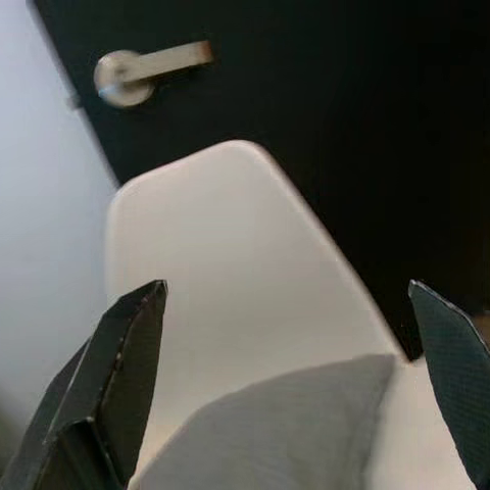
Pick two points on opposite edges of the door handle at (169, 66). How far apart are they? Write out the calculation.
Real size ≈ 15.3 cm
Edges: (96, 85), (211, 56)
Apparent size = sqrt((211 - 96)^2 + (85 - 56)^2) = 119 px
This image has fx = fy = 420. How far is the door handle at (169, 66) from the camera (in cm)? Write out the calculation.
Depth = focal length * real size / apparent size = 420 * 15.3 / 119 = 54.0 cm
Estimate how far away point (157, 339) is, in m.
0.098
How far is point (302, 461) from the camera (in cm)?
31.6
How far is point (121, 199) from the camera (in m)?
0.528
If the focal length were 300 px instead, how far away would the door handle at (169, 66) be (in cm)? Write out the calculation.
Depth = focal length * real size / apparent size = 300 * 15.3 / 119 = 38.6 cm
